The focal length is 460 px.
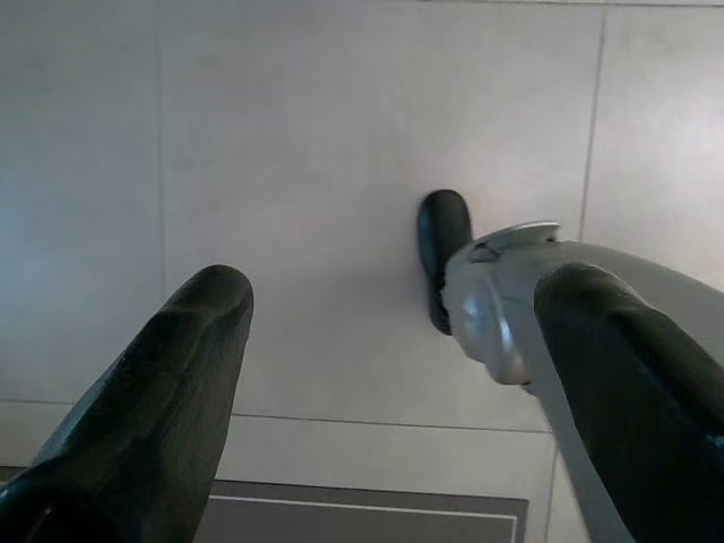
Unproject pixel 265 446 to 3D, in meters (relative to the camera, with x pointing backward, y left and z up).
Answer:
(-0.649, 0.142, -0.248)

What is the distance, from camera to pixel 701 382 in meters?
0.061

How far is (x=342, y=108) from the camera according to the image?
1.867ft

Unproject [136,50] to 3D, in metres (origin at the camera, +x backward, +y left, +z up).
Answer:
(-0.572, 0.286, 0.275)

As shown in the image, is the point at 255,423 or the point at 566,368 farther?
the point at 255,423

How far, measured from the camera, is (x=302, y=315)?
0.616 metres

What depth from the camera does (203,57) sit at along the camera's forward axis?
1.866ft

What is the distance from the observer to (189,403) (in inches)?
2.60

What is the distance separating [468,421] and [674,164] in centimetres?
42.1

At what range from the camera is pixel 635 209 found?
57.6 cm

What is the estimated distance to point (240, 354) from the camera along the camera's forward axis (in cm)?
9.9

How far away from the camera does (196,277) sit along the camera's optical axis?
9.7cm

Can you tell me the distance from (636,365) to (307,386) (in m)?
0.598

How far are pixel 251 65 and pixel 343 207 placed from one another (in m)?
0.208

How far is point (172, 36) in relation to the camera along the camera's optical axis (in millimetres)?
567

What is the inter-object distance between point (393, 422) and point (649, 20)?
1.972 ft

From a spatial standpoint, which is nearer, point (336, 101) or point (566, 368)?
point (566, 368)

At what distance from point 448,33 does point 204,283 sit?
1.837ft

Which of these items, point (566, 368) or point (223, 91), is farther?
point (223, 91)

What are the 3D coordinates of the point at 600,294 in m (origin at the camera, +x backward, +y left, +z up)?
(-0.084, -0.043, -0.004)
